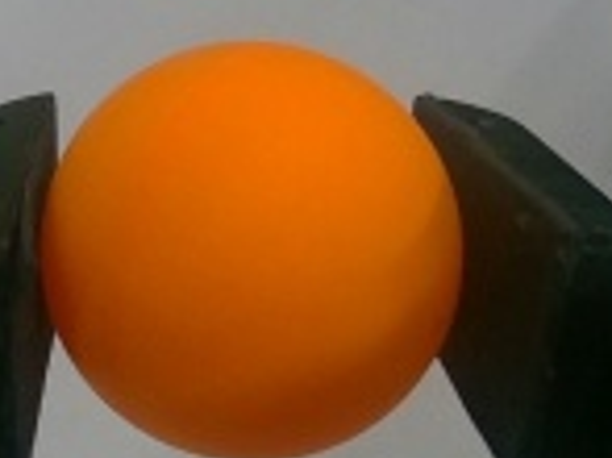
**Is the point at 364,264 or is the point at 276,10 the farther one from the camera?**
point at 276,10

**From the point at 364,264, how far is the point at 231,301 in meters? Number only.**
0.012

**Estimate the distance between the camera and the point at 289,239. In meters, please. Number only.**
0.080

**Please tell me the depth of the point at 110,276 as seen from the camera. In meters, please. Number only.**
0.082

**What's the distance from my viewpoint to the point at 231,301 in meters? Number only.**
0.080

**Can you tell if the point at 268,247 is more than 0.042 m away from the camera?**
yes

**Is the point at 526,372 at less than 0.1 m from the camera?**
yes

